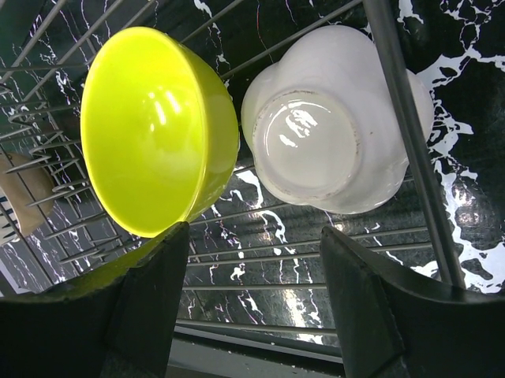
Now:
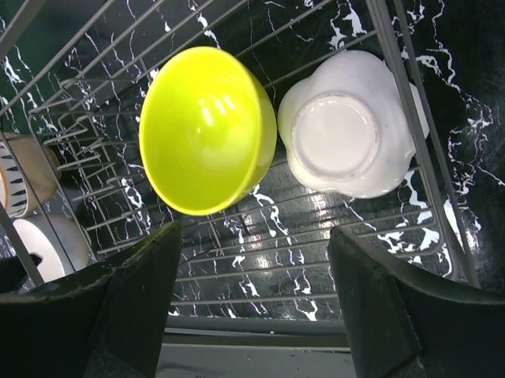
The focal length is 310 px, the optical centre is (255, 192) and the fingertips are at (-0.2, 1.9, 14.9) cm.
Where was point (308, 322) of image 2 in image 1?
[312, 344]
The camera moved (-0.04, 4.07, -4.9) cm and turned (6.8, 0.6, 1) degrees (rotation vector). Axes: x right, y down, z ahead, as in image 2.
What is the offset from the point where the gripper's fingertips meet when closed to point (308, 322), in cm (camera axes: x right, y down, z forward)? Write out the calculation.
In image 1: (312, 344)
Lens distortion: small
With the camera's turn undone = (312, 344) rotated by (-6.8, -0.6, -1) degrees = (316, 391)
Disparity in y = 391 - 322 = 69 px
Pixels from centre = 391 - 192 = 199 px
Depth = (focal length * move down - pixels from centre * move ahead) / disparity = (310 * 4.07 - 199 * (-4.9)) / 69 = (1261.7 - (-975.1)) / 69 = 2236.8 / 69 = 32.4 cm
Right of the camera: about 5.5 cm
Down from the camera: about 13.8 cm
Offset = (right, down, depth) - fingertips = (5.5, 13.8, 32.4) - (-0.2, 1.9, 14.9) = (5.7, 11.9, 17.5) cm
Between the fingers? no
